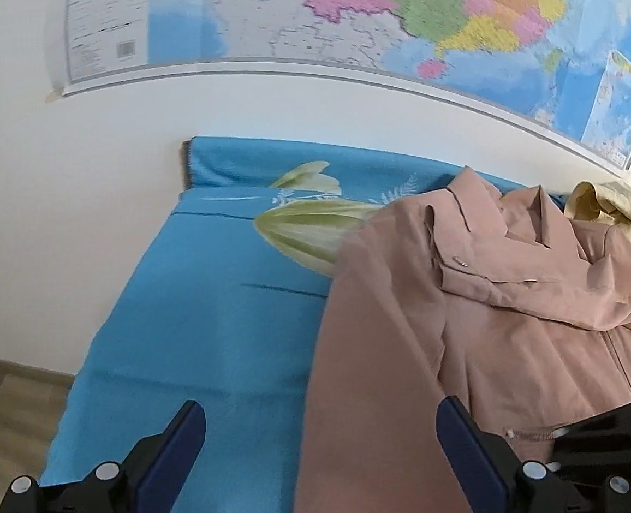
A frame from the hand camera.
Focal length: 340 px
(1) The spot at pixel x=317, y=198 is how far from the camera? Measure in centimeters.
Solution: 40.9 cm
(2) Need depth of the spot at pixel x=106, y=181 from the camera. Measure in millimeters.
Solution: 436 mm
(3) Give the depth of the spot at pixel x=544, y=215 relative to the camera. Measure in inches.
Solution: 15.5 in
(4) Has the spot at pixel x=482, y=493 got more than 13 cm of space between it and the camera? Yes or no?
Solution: no
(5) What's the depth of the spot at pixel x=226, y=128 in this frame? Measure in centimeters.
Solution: 41.6 cm
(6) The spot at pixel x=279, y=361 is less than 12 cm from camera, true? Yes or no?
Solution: no
